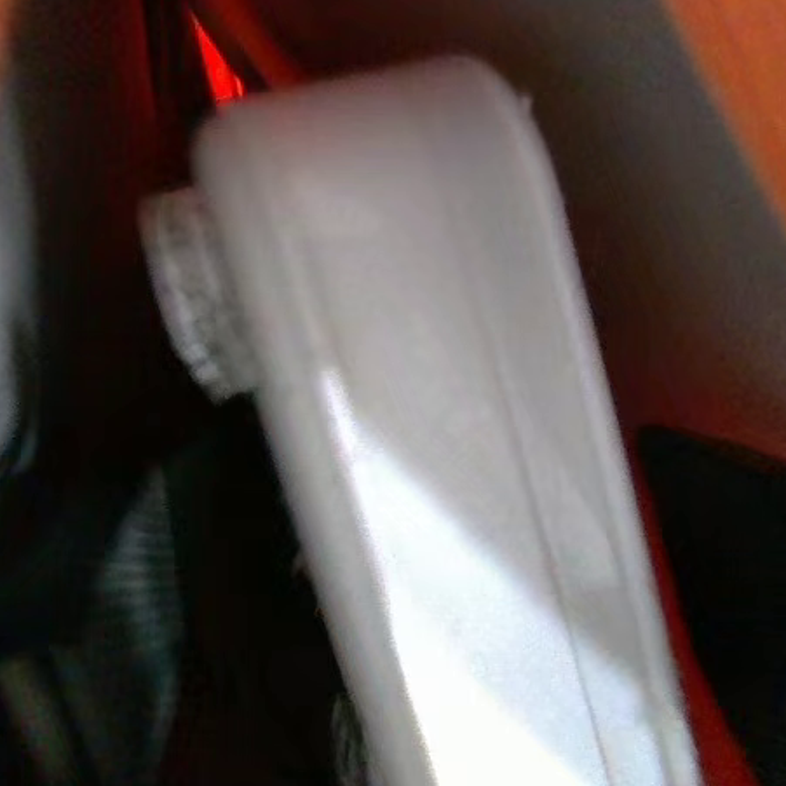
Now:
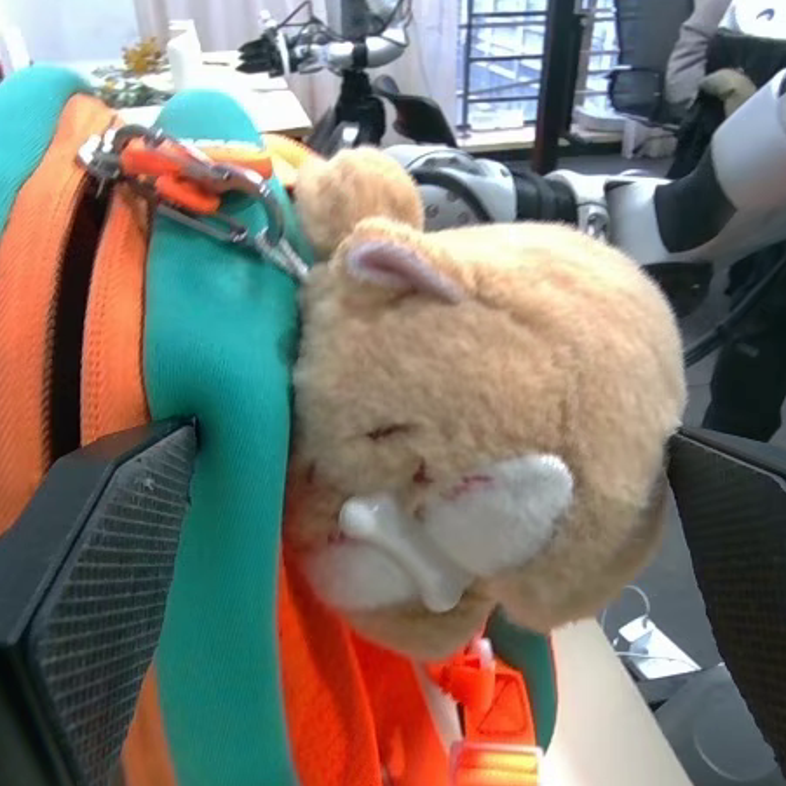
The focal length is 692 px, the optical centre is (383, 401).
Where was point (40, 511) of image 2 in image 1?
on the gripper
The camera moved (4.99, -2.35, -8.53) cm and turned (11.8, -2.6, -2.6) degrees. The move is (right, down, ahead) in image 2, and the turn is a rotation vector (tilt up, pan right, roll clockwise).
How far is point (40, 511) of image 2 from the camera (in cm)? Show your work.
In image 1: it moves with the camera, so can't triangulate
Depth ≈ 6.8 cm
